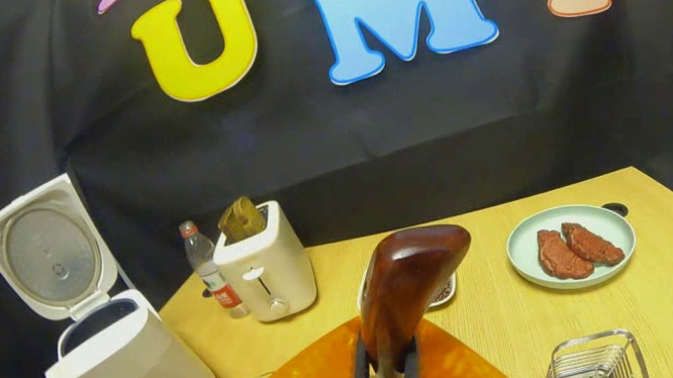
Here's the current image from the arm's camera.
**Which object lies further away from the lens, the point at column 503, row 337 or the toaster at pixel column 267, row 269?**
I'd go with the toaster at pixel column 267, row 269.

